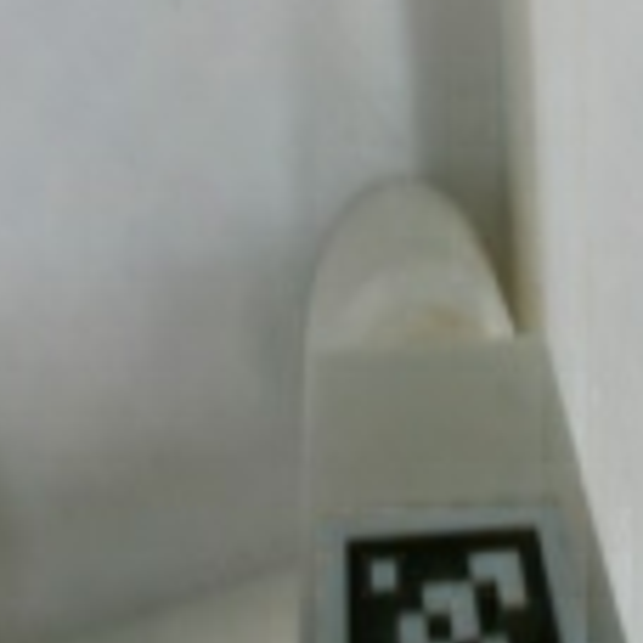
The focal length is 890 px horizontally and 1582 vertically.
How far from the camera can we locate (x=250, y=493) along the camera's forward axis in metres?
0.153

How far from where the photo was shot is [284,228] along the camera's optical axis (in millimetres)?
144

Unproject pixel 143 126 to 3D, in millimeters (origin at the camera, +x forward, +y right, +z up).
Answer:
(142, -27, 17)

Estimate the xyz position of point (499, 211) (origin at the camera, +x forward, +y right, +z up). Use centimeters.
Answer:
(14.3, 2.9, 1.0)

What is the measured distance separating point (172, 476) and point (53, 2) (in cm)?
4.6

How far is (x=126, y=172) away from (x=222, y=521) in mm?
37

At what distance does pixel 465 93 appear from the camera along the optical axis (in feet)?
0.459

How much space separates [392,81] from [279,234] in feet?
0.075

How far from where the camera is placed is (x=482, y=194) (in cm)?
14.3

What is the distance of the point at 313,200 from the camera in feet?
0.471

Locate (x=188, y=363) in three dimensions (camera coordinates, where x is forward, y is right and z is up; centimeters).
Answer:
(14.9, -2.2, -0.4)

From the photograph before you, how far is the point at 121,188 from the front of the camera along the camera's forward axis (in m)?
0.144

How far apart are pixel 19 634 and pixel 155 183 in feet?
0.169

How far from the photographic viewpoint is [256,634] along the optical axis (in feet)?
0.504

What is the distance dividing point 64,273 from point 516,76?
7.4 centimetres

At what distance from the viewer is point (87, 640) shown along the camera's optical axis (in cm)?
15.9

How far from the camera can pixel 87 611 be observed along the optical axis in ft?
0.519
